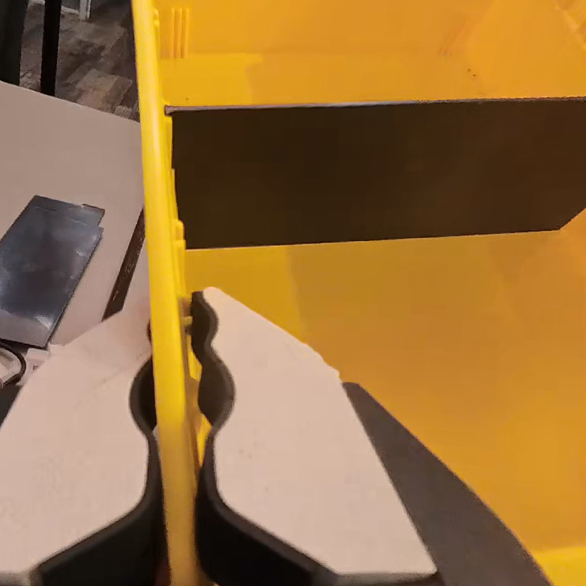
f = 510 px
Q1. Depth-wise, how much farther is point <47, 202> than the black divider @ <398, 176>? Tell me briefly.
A1. Close to 27.7 cm.

Q2. From the camera, how far is the dark flat pouch @ <30, 271>? Tell me briefly.
A2. The dark flat pouch @ <30, 271> sits about 39.8 cm away.

Q3. Camera-to-point <112, 143> range? Tell me briefly.
A3. I'd estimate 64.8 cm.

Q4. dist the dark flat pouch @ <30, 271> to the black divider @ <398, 176>? Tell me briefly.
A4. Straight line: 32.1 cm.

Q5. Which one is more distant from the lens: point <422, 498> or point <159, 308>? Tell me briefly.
A5. Point <159, 308>.

Q6. From this vantage point, how far off is point <155, 240>? Tell me briefly.
A6. About 10.9 cm from the camera.

Q7. From point <422, 498>, how far is point <2, 18>? Tell me briefly.
A7. About 102.4 cm apart.

Q8. How far back from the lens is point <2, 18>? Tell me briefly.
A8. Depth: 81.3 cm.

